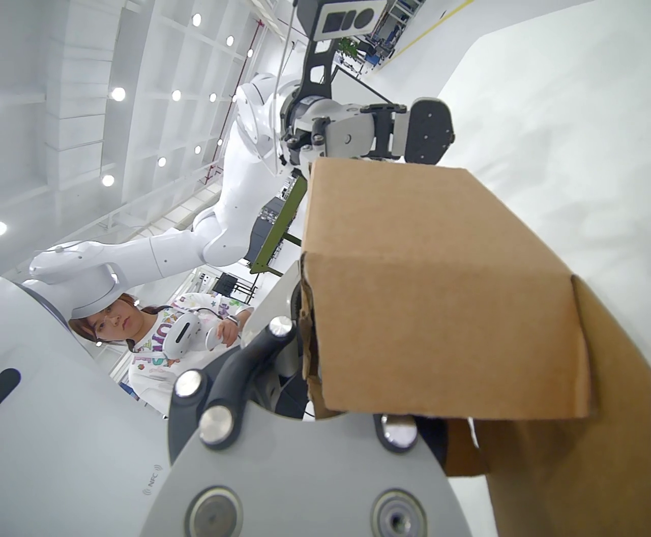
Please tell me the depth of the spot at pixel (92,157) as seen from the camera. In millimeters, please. 3834 millimeters
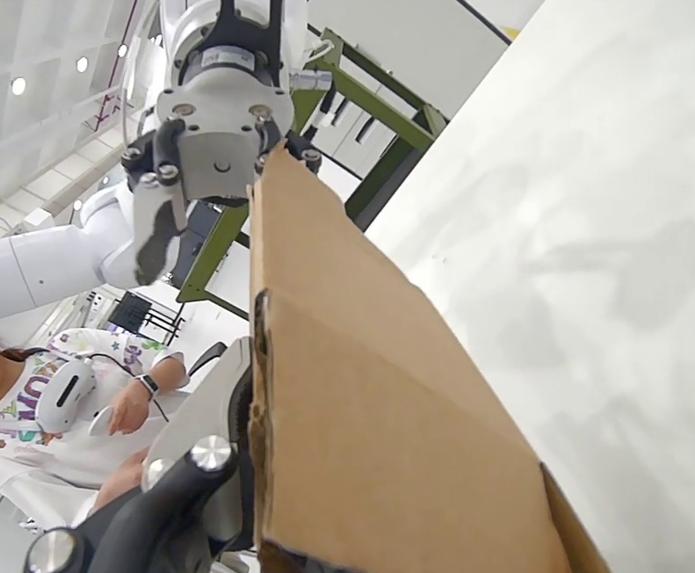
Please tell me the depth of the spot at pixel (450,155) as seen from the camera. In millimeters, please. 508 millimeters
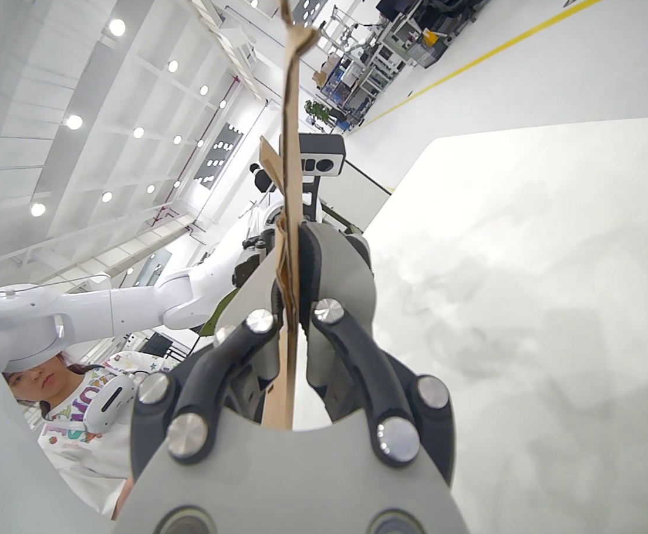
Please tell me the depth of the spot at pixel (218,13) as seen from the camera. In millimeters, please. 3675 millimeters
